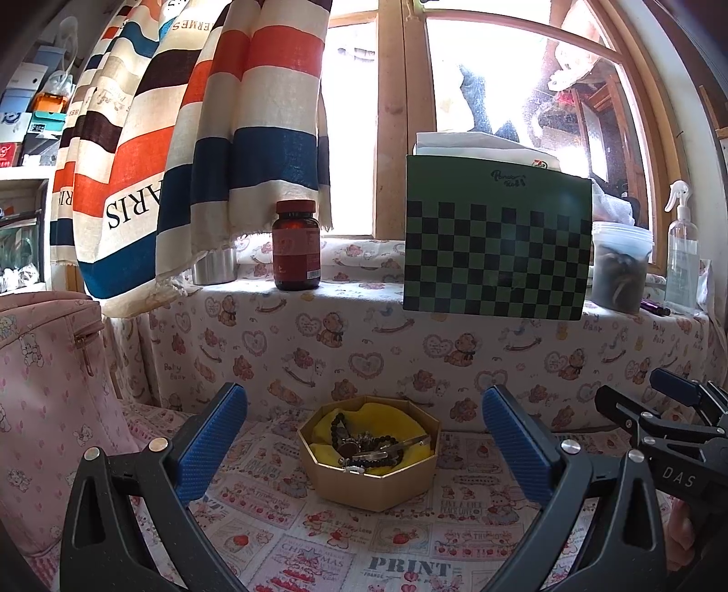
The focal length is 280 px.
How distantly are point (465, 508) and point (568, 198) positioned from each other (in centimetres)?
27.1

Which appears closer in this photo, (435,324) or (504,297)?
(504,297)

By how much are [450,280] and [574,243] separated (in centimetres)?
12.3

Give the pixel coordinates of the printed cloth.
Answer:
[318, 547]

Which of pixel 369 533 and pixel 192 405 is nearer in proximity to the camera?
pixel 369 533

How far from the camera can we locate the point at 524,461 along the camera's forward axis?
0.064m

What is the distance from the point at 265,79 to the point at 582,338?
1.406 feet

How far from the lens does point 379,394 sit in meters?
0.287

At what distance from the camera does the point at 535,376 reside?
24.7cm

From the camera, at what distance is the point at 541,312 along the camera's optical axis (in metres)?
0.211

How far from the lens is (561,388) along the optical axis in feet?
0.791

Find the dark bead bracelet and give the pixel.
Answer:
(339, 421)

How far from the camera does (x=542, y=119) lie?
0.706m

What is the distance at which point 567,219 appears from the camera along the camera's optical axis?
18.4cm

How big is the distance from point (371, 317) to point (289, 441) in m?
0.156

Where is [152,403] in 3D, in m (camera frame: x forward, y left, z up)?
(0.382, 0.384, -0.182)

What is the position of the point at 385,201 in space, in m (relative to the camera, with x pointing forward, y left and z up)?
(0.401, -0.035, 0.155)

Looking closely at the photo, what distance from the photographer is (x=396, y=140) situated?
1.240ft

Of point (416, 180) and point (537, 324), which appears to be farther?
point (537, 324)
